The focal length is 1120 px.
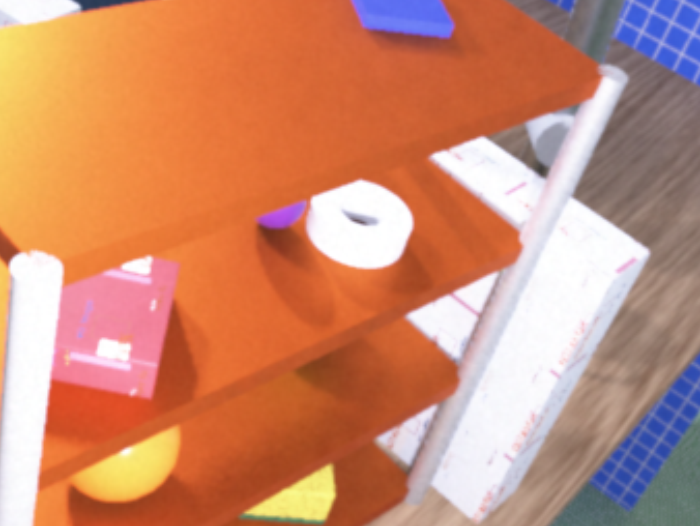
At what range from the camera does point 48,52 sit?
570 mm

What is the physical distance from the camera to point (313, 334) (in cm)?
67.1

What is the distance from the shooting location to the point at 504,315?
83.5 centimetres

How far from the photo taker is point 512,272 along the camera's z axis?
0.812 meters

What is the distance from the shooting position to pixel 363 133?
1.929 feet

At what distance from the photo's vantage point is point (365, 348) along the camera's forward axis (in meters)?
0.882

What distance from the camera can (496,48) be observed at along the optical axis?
2.300 ft

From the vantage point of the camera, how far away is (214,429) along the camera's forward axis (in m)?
0.779
